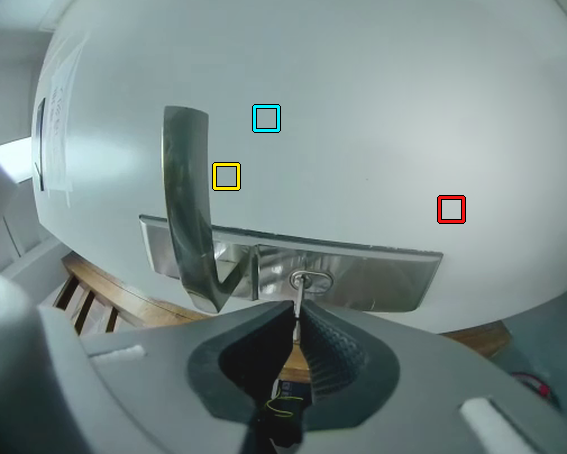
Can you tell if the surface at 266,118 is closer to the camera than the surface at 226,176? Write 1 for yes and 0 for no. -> 1
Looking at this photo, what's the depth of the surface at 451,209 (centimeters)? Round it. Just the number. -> 14
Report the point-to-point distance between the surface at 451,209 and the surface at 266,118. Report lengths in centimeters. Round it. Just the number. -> 22
